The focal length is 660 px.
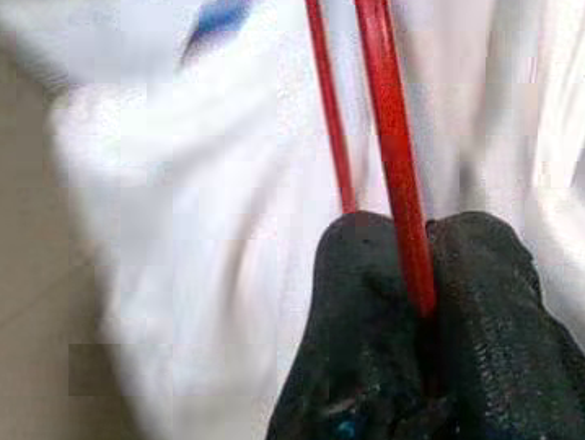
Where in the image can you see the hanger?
[367, 51]

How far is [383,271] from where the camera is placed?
0.08 m

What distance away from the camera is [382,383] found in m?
0.06

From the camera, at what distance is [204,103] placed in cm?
25.0

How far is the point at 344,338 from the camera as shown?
6.6 cm

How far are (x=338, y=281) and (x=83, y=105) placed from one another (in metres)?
0.20

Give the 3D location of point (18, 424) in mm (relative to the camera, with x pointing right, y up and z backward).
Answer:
(-349, -263, -906)

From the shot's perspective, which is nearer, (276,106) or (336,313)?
(336,313)

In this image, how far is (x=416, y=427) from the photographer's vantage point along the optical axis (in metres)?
0.06

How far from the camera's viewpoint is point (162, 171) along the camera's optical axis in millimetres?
242

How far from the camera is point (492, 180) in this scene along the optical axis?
205 millimetres

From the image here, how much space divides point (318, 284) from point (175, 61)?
0.677 feet

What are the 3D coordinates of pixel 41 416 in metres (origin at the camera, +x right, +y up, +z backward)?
(-0.322, -0.255, -0.909)

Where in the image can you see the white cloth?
(186, 215)

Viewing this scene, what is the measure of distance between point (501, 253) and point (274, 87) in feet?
0.62

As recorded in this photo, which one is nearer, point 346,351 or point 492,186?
point 346,351

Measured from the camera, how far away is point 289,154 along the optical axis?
244 mm

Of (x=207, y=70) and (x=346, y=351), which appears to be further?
(x=207, y=70)
